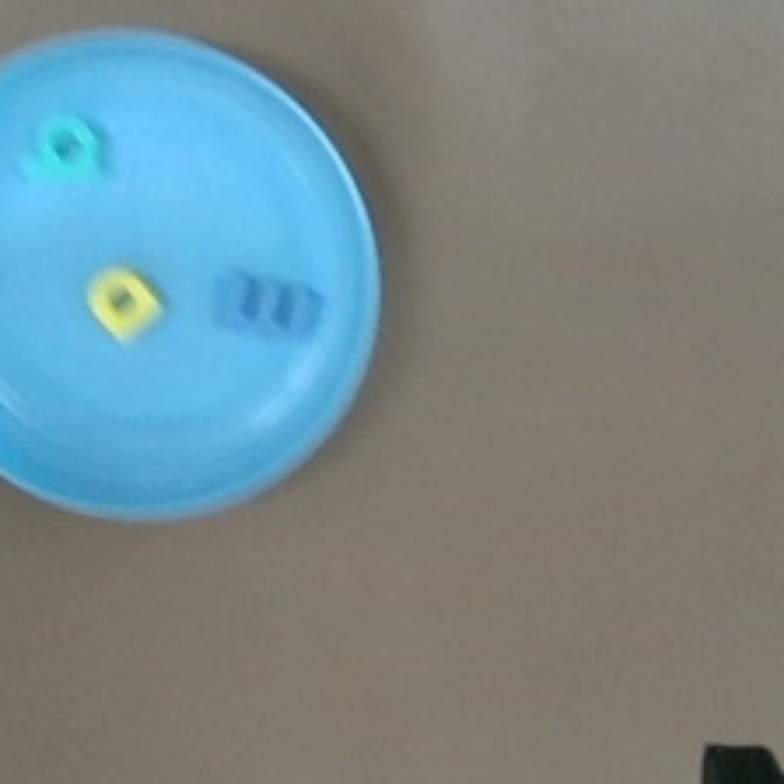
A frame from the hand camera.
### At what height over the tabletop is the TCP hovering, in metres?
about 0.410 m

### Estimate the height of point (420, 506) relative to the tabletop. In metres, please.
about 0.000 m

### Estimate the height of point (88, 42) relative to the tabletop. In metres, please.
about 0.024 m

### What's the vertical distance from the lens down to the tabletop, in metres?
about 0.561 m

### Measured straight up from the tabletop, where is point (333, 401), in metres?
about 0.021 m

